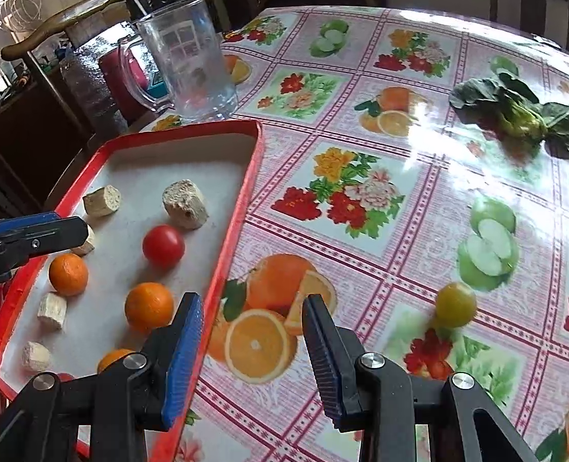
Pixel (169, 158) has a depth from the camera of 0.321 m.
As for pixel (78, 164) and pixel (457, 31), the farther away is pixel (78, 164).
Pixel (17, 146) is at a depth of 0.826 m.
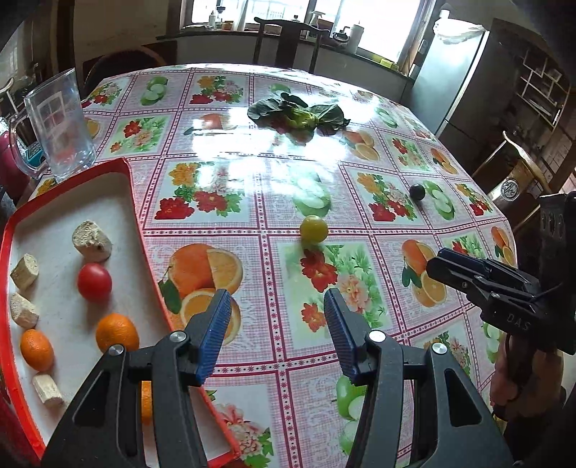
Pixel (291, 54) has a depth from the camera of 1.034 m.
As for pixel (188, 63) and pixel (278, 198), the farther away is pixel (188, 63).
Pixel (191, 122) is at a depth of 0.299 m.
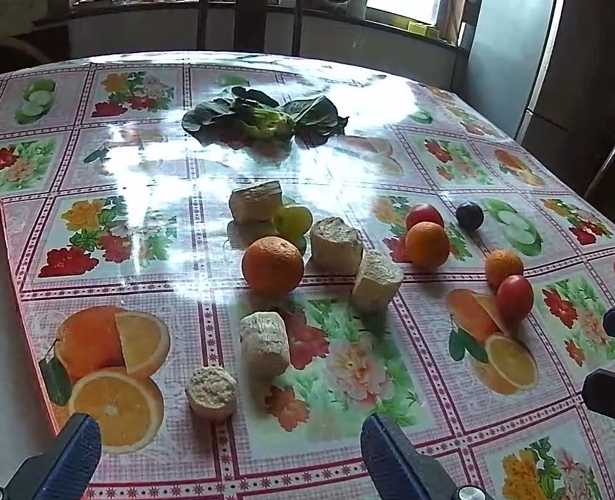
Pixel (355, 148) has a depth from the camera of 0.418 m.
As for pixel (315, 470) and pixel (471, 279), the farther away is pixel (471, 279).
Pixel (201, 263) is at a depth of 0.241 m.
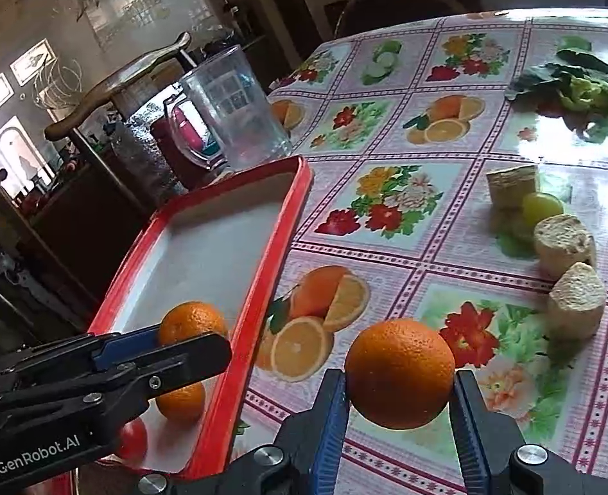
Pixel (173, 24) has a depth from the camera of 1.550 m.
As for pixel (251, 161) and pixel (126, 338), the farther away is pixel (251, 161).
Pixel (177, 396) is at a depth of 0.228 m.
